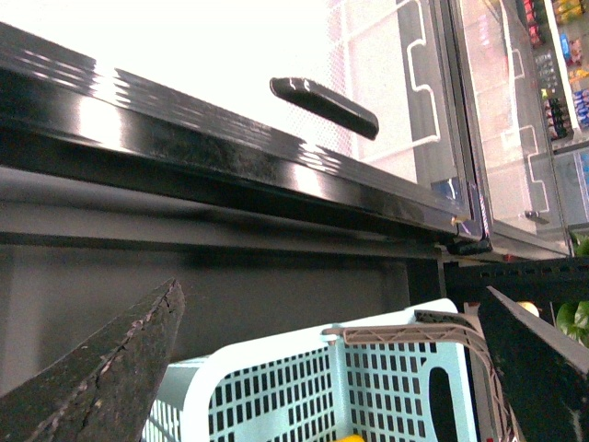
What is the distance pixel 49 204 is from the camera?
30.0 centimetres

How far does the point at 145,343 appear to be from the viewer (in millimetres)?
81

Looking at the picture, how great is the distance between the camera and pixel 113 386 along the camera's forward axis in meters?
0.07

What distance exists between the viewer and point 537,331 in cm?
7.7

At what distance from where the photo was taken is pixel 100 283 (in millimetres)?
383

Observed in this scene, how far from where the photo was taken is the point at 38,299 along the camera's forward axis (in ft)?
1.13

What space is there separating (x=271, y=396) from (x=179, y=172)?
34.9 centimetres

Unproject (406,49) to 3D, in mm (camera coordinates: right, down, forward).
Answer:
(236, -372, 768)

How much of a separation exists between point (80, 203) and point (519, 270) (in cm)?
69.6

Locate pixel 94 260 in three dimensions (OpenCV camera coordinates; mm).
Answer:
(-209, 36, 382)

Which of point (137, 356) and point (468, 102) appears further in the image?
point (468, 102)

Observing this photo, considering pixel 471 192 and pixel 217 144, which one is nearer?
pixel 217 144

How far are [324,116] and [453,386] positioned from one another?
1.211 ft

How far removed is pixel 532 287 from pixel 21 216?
2.486 ft

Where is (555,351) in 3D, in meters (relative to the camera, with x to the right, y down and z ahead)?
(0.051, 0.024, 0.071)

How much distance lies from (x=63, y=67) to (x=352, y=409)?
0.55 m

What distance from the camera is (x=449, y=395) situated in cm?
46.6

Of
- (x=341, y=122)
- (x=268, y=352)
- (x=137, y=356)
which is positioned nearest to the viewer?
(x=137, y=356)

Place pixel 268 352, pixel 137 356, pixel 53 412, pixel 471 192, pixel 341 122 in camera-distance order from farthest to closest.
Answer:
1. pixel 471 192
2. pixel 341 122
3. pixel 268 352
4. pixel 137 356
5. pixel 53 412

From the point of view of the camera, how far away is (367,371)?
21.35 inches

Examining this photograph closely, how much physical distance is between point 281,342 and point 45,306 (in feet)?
0.78

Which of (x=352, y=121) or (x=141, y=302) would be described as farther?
(x=352, y=121)

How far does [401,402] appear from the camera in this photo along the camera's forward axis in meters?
0.50
